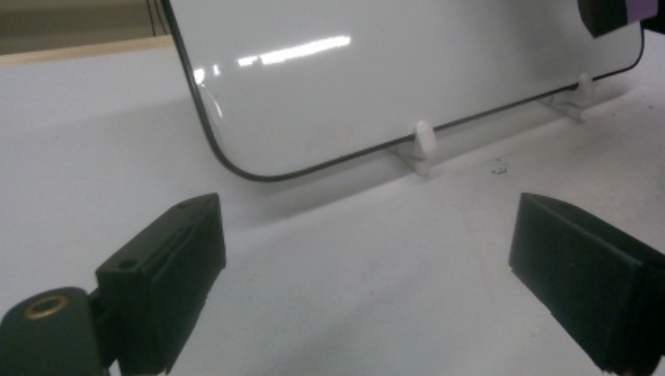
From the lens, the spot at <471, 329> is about 15.3cm away.
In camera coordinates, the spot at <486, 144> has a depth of 25.5cm.
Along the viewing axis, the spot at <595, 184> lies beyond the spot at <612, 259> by 16.2cm.
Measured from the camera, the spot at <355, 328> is 15.0cm away.
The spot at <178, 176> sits 21.5cm from the camera.
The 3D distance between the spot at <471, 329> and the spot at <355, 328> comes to 5.3cm.
